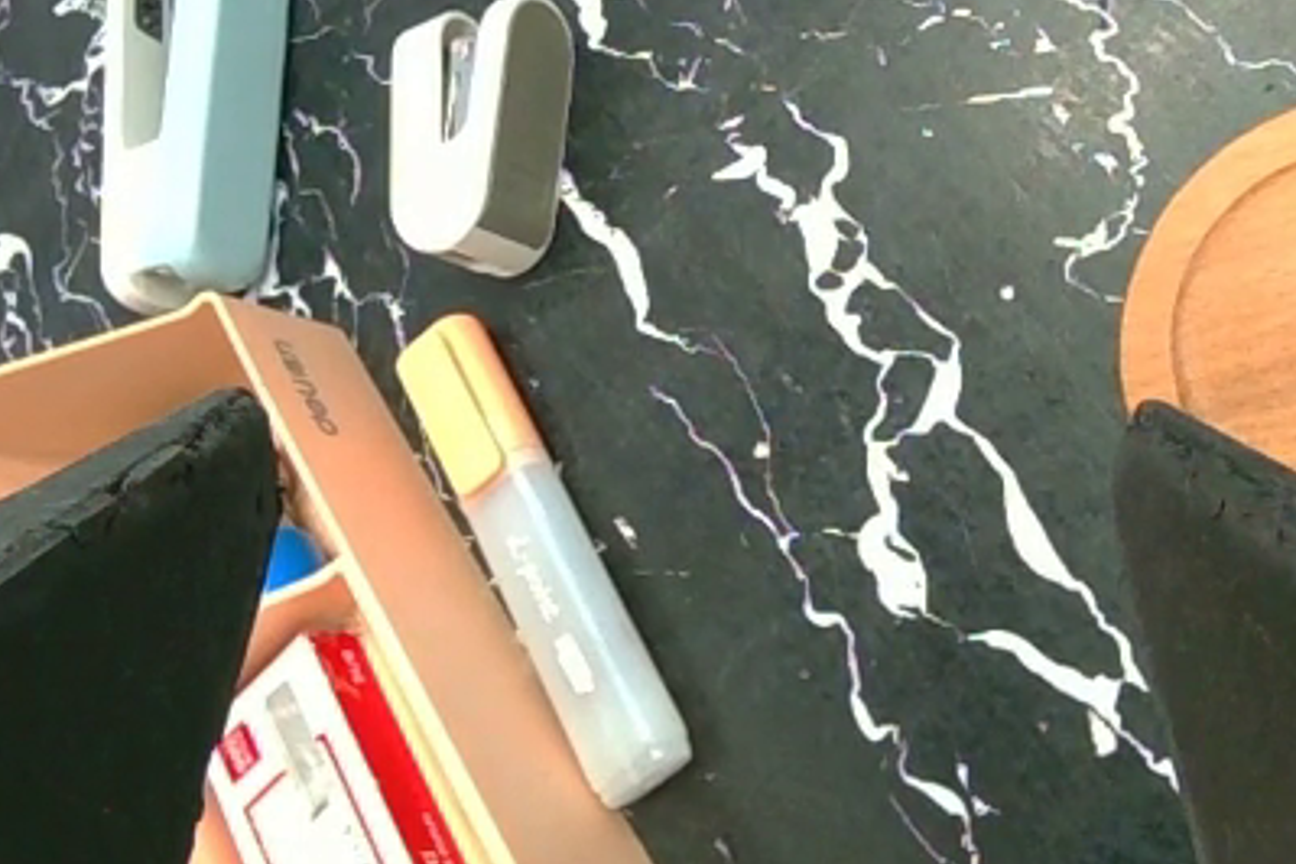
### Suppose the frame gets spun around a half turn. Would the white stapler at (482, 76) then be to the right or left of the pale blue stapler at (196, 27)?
left

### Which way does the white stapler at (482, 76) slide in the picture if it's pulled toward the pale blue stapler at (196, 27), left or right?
left

